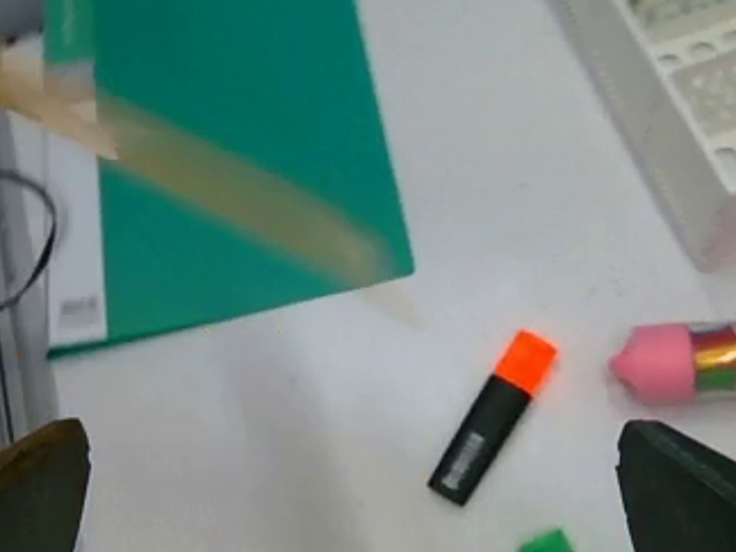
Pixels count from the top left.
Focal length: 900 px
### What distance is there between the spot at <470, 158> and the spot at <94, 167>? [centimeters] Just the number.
25.9

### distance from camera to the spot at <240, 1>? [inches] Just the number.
26.4

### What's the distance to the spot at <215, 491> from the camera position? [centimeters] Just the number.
51.5

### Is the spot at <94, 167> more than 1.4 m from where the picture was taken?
no

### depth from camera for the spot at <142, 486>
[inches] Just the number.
20.6

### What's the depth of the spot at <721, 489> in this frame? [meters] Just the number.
0.108

